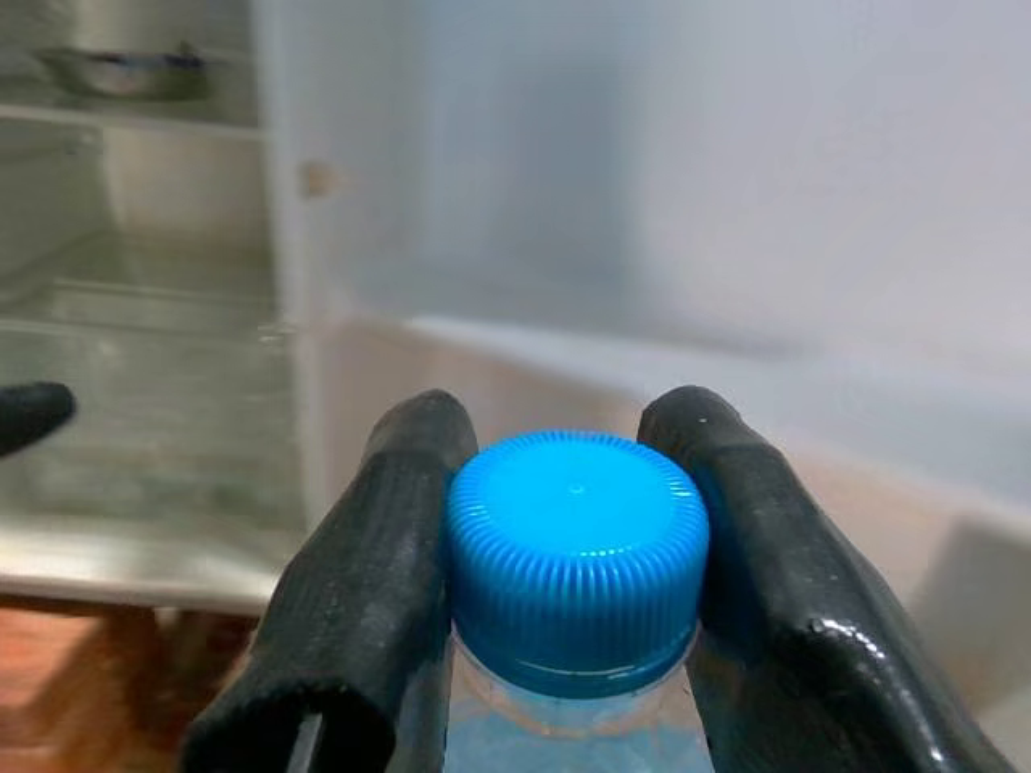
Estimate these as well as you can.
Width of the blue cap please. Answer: Around 26 mm, I'd say.
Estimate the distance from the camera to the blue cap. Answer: Roughly 67 mm.
